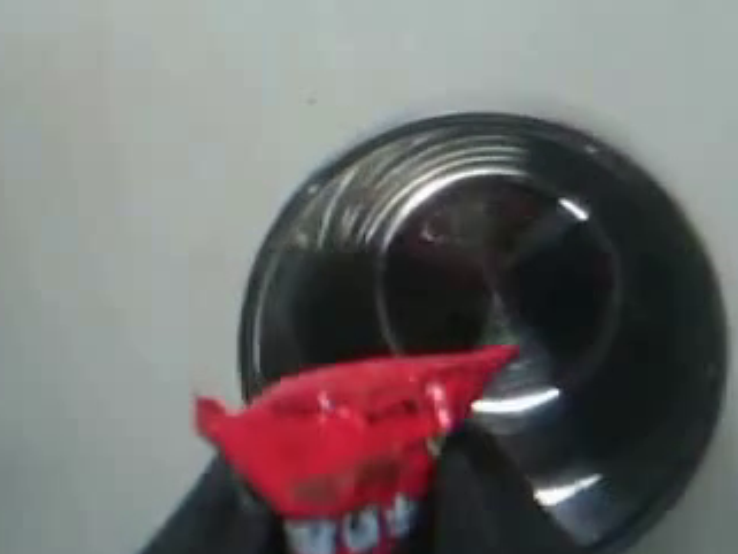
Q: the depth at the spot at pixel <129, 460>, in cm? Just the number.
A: 24.6
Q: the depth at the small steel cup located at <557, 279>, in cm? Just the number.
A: 22.3
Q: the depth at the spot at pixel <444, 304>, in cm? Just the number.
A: 22.7
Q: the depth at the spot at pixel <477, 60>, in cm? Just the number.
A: 22.4
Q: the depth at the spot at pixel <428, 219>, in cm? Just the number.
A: 22.6
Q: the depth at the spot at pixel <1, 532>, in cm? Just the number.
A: 25.3
